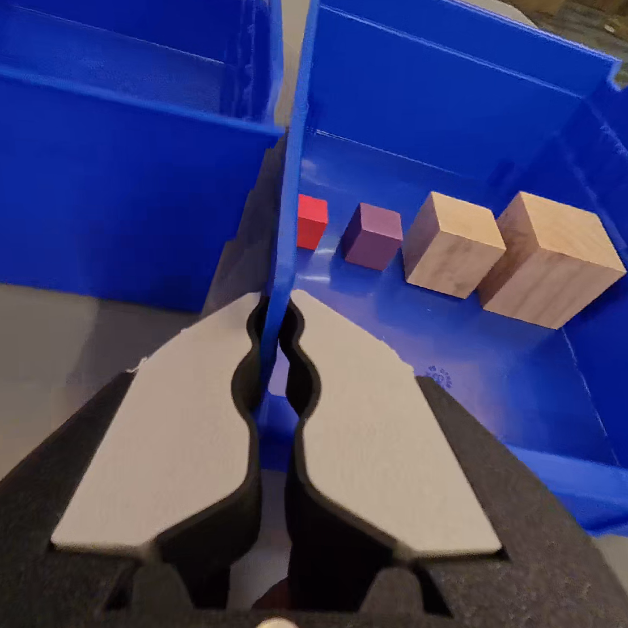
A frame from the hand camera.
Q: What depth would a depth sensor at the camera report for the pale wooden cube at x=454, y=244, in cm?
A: From where the picture was taken, the pale wooden cube at x=454, y=244 is about 25.0 cm away.
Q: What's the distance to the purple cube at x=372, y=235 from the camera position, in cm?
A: Measured from the camera, the purple cube at x=372, y=235 is 25.2 cm away.
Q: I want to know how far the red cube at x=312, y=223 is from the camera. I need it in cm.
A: The distance between the lens and the red cube at x=312, y=223 is 24.8 cm.
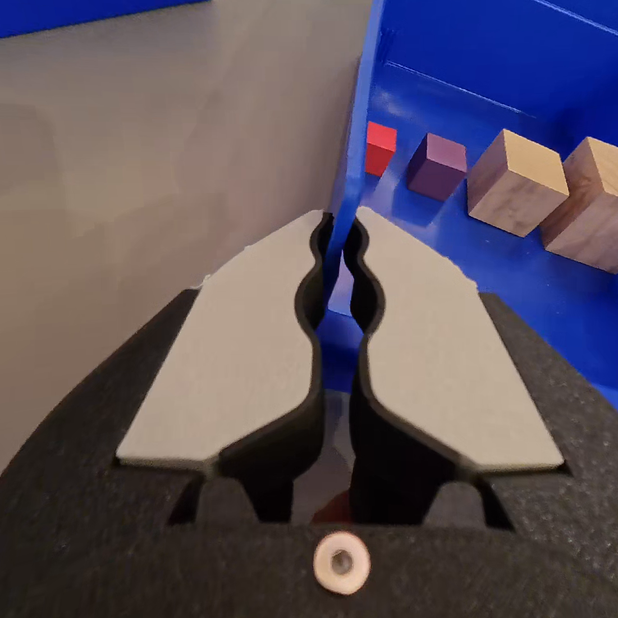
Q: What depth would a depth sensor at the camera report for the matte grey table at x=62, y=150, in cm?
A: From where the picture was taken, the matte grey table at x=62, y=150 is about 21.1 cm away.
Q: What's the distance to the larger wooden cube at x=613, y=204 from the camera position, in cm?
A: Measured from the camera, the larger wooden cube at x=613, y=204 is 21.8 cm away.
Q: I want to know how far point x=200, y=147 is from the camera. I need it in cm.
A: The distance between the lens and point x=200, y=147 is 23.4 cm.
